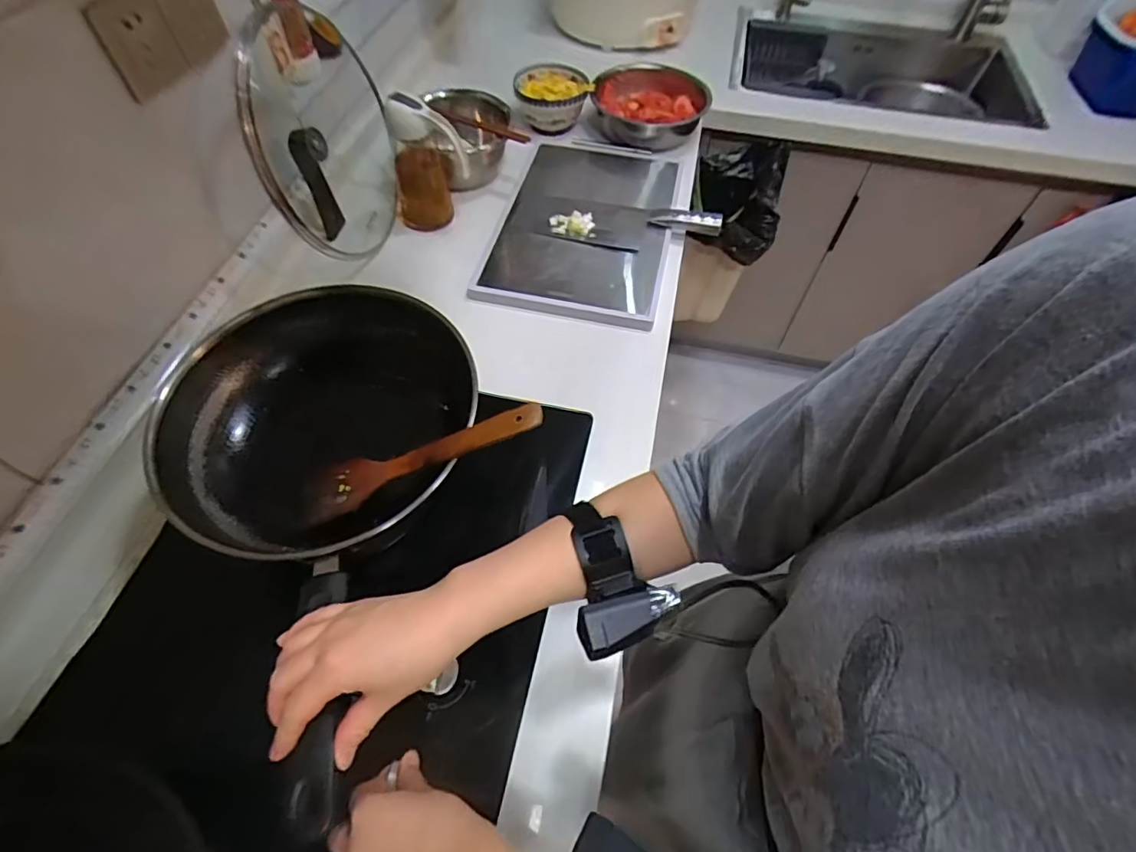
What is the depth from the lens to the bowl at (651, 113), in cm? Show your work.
Edge pixels: (591, 102), (711, 102)
True span across the line of sight ~ 22.2 cm
Apparent span = 711 - 591 = 120 px
Focal length ~ 550 px
Depth = focal length * true span / apparent span = 550 * 22.2 / 120 = 101.8 cm
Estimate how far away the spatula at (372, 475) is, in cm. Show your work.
Edge pixels: (308, 507), (537, 403)
True span across the line of sight ~ 23.6 cm
Apparent span = sqrt((537 - 308)**2 + (507 - 403)**2) = 252 px
Depth = focal length * true span / apparent span = 550 * 23.6 / 252 = 51.5 cm
